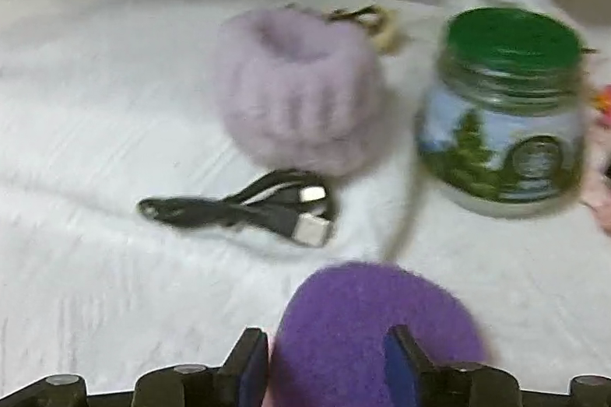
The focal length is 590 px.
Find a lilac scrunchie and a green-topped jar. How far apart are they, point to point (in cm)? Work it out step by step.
Lilac scrunchie: pixel (302, 83), depth ≈ 22.4 cm
Green-topped jar: pixel (500, 125), depth ≈ 24.4 cm
Offset across the image ≈ 8.6 cm
Depth offset = 24.4 - 22.4 = 2.0 cm
Distance = √(offset across the image² + depth offset²) = √(8.6² + 2.0²) = 8.8 cm
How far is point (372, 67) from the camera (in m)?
0.232
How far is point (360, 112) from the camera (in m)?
0.233
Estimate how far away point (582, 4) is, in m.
0.385
